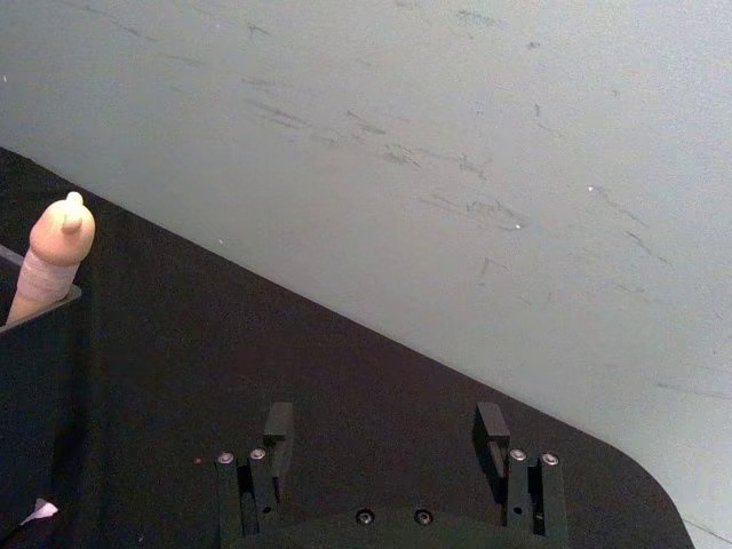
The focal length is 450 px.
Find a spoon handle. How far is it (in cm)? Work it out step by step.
Location: (57, 245)
Opposite edges: (21, 320), (82, 195)
Span in pixels = √((82 − 21)² + (320 − 195)²) = 139 px
True span ≈ 4.8 cm
Depth = focal length × true span ÷ span in pixels = 450 × 4.8 ÷ 139 = 15.5 cm
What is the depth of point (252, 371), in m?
0.35
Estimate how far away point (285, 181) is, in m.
0.43
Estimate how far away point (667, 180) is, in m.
0.34
